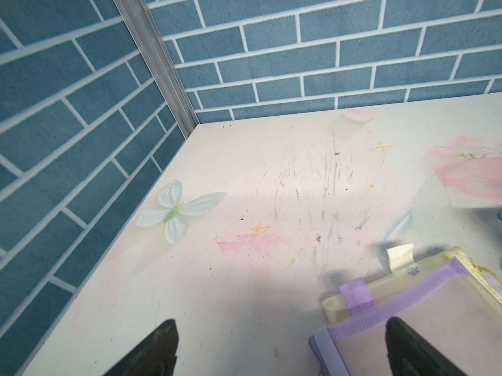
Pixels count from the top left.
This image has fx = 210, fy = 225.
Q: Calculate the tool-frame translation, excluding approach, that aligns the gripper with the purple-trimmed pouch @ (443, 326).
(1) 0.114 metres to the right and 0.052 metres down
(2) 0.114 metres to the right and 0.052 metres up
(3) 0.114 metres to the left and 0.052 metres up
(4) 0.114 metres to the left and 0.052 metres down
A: 1
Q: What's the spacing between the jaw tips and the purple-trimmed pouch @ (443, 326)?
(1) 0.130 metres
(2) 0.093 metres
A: 1
